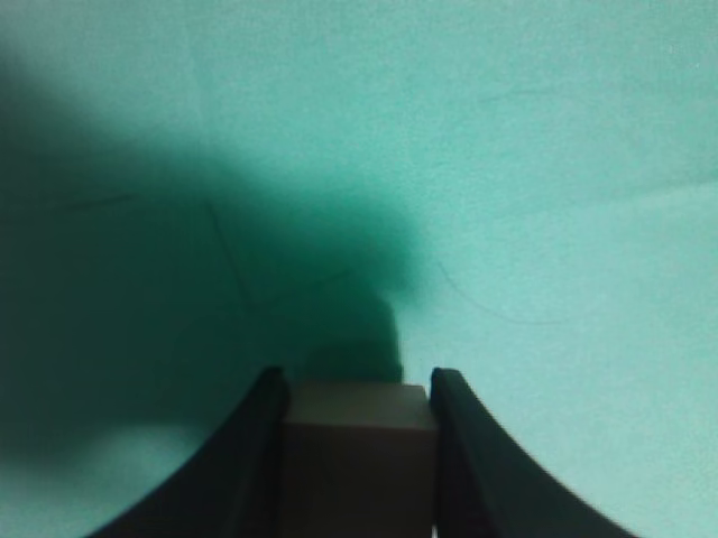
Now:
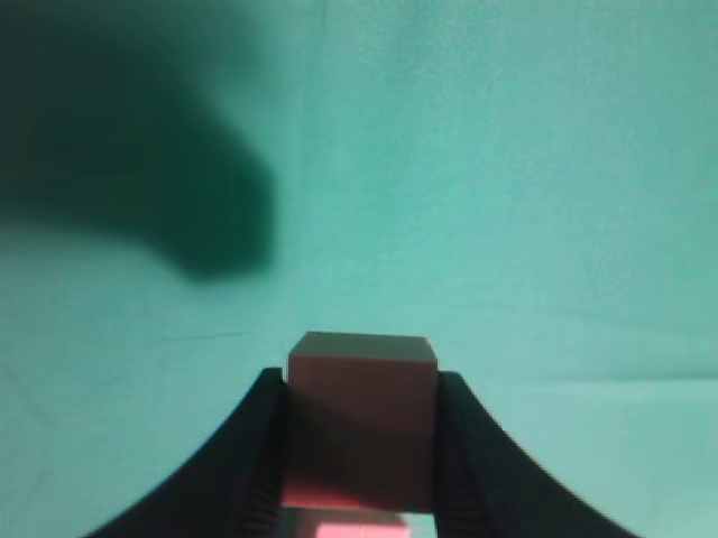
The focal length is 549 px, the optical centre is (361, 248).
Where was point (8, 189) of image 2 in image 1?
out of view
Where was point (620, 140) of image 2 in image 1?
out of view
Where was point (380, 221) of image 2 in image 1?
out of view
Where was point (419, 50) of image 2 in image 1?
out of view
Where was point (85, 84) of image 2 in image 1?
out of view
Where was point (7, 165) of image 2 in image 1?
out of view
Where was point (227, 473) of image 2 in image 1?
on the gripper
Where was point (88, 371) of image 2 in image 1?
out of view
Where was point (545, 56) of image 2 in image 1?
out of view
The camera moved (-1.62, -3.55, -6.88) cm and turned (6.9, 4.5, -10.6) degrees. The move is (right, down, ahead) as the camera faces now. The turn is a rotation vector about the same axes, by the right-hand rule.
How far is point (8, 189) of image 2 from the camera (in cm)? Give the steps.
In image 1: out of view, so can't triangulate
Estimated depth ≈ 16.9 cm
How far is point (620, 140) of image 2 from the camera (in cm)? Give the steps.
In image 1: out of view, so can't triangulate
Estimated depth ≈ 23.0 cm
